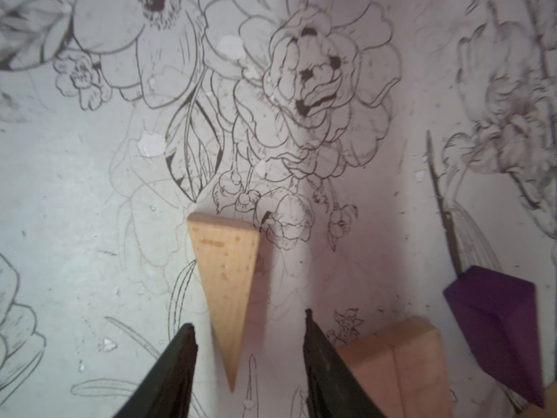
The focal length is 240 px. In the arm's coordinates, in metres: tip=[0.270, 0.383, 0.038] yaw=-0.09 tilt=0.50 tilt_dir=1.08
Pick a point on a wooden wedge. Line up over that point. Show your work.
Wooden wedge: at (228, 274)
Spot straight below the gripper: (251, 337)
Offset right in the picture ≈ -0.010 m
Offset up in the picture ≈ 0.026 m
Picture right, in the arm's axes = (cos(yaw), sin(yaw)) = (cos(-0.09), sin(-0.09)) = (0.996, -0.090)
Picture up, in the arm's axes = (-sin(yaw), cos(yaw)) = (0.090, 0.996)
Move = offset right × picture right + offset up × picture up = -0.010 × (0.996, -0.090) + 0.026 × (0.090, 0.996) = (-0.008, 0.027) m
New position = tip + move = (0.270, 0.383) + (-0.008, 0.027) = (0.262, 0.410) m
Length of the move = √((-0.008)² + 0.027²) = 0.028 m
Already lined up (within 0.02 m)? 0.028 ≥ 0.02, so no
